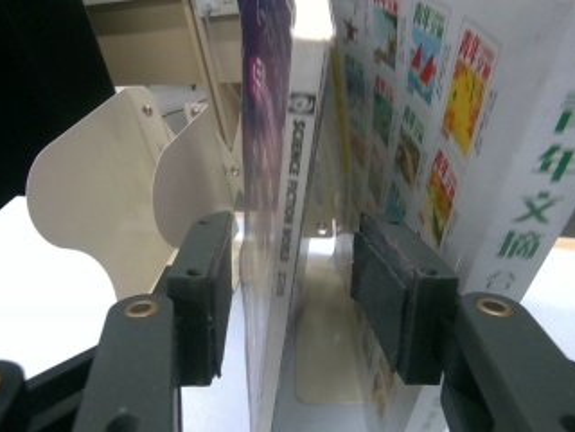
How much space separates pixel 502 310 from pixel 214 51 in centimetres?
159.9

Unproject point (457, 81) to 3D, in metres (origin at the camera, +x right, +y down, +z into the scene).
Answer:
(0.048, -0.038, 0.114)

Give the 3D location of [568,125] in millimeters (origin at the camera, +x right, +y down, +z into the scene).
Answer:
(53, -17, 77)

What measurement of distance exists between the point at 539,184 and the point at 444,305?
36mm

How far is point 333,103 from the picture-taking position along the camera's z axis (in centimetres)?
24.7

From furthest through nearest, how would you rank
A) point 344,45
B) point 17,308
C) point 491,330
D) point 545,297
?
point 17,308, point 545,297, point 344,45, point 491,330

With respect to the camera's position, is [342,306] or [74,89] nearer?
[342,306]

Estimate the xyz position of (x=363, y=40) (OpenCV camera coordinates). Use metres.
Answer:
(0.034, -0.079, 0.178)

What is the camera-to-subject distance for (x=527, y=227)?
9.4cm

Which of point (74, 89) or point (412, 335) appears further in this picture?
point (74, 89)

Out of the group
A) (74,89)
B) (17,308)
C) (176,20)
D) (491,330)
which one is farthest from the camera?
(176,20)

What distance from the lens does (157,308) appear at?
6.5cm

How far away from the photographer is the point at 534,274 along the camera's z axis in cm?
10.3

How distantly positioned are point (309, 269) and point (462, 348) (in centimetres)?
30.2

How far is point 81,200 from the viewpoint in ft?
0.921

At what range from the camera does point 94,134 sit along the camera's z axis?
0.287 metres

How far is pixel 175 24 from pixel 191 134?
1.381 metres

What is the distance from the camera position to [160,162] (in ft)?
0.836

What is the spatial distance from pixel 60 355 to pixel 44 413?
32.4 cm

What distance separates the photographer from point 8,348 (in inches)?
13.23

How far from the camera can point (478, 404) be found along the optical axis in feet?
0.221

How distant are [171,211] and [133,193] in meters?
0.084

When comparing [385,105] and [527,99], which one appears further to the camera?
[385,105]
